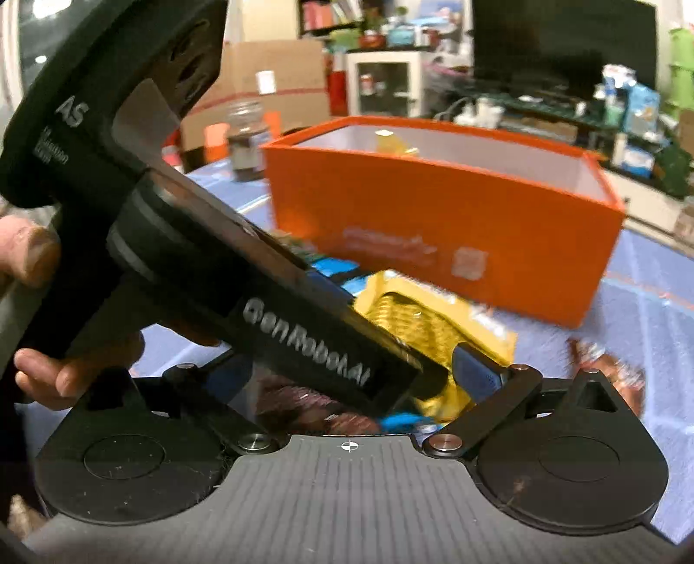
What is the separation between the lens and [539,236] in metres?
0.18

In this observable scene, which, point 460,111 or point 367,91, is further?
point 367,91

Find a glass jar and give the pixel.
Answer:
(247,139)

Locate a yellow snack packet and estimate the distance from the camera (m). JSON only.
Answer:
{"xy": [416, 325], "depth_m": 0.154}

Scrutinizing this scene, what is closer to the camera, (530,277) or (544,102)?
(530,277)

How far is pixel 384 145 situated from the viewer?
1.002ft

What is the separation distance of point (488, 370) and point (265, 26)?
8.472 ft

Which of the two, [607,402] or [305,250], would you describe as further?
[305,250]

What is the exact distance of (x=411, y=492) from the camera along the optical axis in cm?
4.5

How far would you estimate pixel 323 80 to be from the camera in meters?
1.54

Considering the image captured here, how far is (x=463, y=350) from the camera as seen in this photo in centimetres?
11.6

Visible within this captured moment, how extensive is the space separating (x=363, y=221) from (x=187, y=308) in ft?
0.63

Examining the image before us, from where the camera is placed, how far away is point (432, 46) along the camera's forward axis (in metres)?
1.38

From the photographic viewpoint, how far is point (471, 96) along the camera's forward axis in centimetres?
130.1

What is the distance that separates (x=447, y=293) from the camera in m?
0.24

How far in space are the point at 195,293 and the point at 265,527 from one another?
0.155 ft

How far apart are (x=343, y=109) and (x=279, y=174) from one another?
1.72 metres

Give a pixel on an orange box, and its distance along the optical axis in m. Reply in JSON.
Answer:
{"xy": [433, 226], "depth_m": 0.216}

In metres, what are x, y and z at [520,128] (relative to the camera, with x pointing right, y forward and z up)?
(0.741, 1.212, 0.636)

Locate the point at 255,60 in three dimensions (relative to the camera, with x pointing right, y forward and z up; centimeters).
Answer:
(-49.7, 131.5, 105.2)
